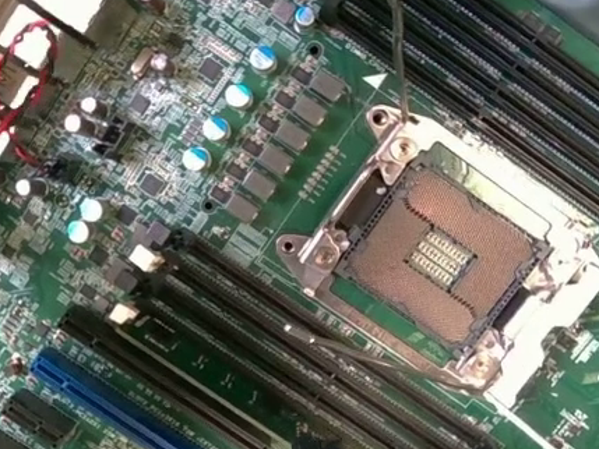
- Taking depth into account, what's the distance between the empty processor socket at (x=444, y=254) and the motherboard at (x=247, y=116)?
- About 0.087 meters
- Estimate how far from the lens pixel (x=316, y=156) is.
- About 0.200 meters
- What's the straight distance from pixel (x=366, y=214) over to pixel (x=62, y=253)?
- About 0.114 meters
